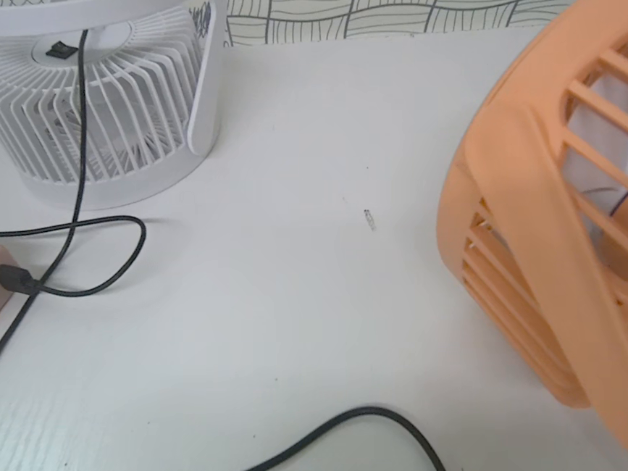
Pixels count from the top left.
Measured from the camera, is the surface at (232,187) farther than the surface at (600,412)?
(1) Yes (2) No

1

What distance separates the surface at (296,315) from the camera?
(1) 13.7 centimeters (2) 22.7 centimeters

2

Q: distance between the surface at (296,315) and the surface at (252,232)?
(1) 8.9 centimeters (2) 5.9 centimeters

2

